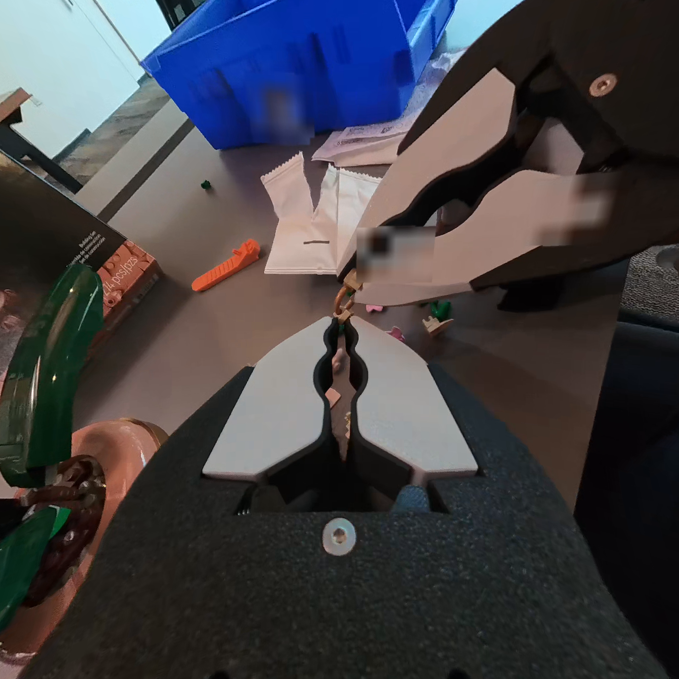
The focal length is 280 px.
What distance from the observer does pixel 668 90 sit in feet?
0.246

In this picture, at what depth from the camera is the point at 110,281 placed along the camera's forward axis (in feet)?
0.760

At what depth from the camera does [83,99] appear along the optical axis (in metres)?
3.300

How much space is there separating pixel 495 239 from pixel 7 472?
189 mm

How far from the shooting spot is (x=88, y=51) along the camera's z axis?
126.75 inches

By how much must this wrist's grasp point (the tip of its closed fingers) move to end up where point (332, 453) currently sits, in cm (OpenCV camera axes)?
(-0.4, 7.3, 1.5)

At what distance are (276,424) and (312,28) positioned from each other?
31.5cm

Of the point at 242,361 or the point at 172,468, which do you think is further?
the point at 242,361

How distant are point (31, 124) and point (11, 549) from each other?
4.968 metres

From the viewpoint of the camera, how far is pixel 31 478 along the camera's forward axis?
0.098m

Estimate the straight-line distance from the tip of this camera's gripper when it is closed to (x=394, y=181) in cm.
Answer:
6.6

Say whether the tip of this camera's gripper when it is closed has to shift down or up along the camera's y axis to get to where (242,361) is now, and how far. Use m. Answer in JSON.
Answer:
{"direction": "down", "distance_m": 0.025}

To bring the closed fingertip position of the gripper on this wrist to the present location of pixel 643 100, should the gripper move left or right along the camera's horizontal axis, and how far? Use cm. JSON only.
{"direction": "right", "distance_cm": 8.3}

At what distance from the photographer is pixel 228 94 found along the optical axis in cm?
30.7

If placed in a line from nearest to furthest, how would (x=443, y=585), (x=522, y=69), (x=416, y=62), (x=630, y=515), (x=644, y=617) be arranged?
(x=443, y=585), (x=522, y=69), (x=644, y=617), (x=630, y=515), (x=416, y=62)

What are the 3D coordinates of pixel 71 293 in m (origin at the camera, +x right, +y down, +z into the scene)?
(-0.107, -0.018, 0.114)

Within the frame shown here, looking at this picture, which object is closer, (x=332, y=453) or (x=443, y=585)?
(x=443, y=585)

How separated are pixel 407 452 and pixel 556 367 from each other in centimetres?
11.9

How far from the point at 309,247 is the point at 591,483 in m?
0.274

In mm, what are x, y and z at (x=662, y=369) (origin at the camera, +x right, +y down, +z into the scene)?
(249, 23, 219)

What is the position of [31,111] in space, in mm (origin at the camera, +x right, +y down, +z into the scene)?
(-3269, -2417, 3021)

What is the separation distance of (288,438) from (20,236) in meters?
0.270

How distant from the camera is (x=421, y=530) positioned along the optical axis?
5.0 cm

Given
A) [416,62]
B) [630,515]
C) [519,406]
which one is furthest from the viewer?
[416,62]

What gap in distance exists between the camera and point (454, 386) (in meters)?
0.087

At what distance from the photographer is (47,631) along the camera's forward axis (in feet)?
0.299

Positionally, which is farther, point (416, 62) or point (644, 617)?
point (416, 62)
